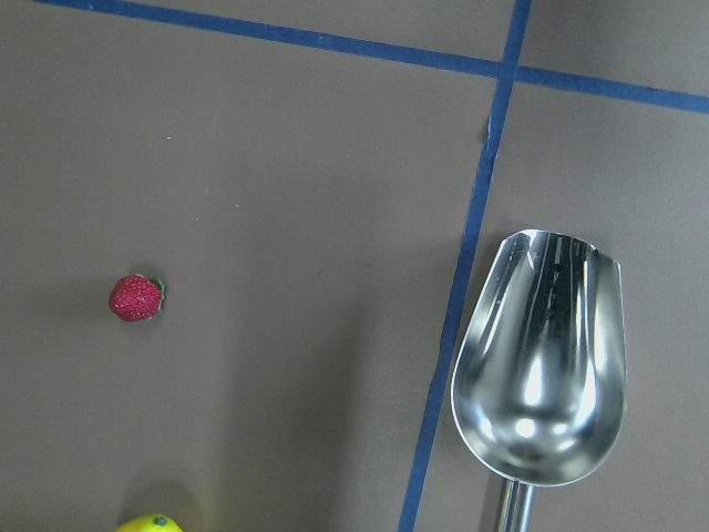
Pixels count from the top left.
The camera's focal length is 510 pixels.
Is the spot at column 293, row 256 at less than 83 cm from the camera? (Y/N) Answer: Y
Of the spot at column 594, row 436 and the spot at column 41, row 472, which lies nearer to the camera? Answer: the spot at column 594, row 436
Quick one: depth of the spot at column 108, row 318? Answer: 36.3 cm
How far does the camera sit from the spot at column 359, row 33? Answer: 33.2 cm
Checking: how far is the spot at column 359, row 33 from the spot at column 594, row 436? Answer: 28.6 cm
